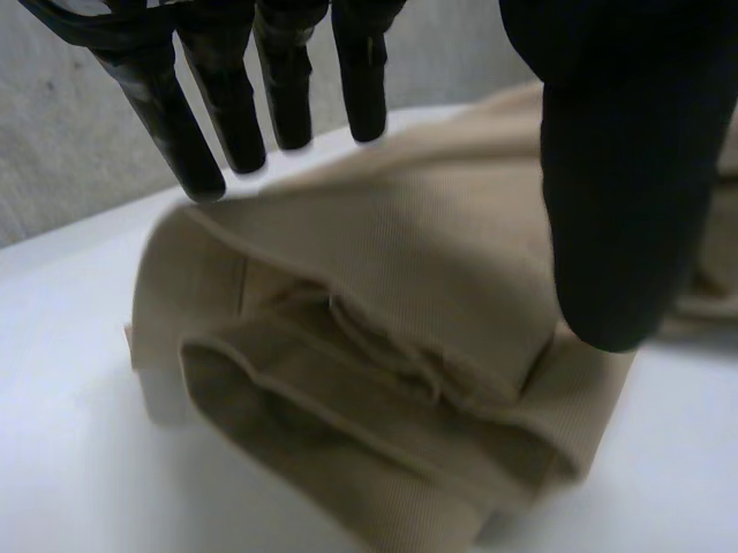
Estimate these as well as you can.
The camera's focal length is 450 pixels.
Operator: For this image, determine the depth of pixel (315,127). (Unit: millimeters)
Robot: It's roughly 780 mm from the lens.
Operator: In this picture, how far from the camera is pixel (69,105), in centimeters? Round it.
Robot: About 53 cm.
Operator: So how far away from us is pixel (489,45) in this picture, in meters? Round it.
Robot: 1.06 m or so.
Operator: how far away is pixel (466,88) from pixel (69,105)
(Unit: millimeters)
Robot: My estimate is 814 mm.
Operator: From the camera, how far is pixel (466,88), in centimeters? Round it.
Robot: I'd say 105 cm.
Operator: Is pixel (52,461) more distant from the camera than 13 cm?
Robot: Yes
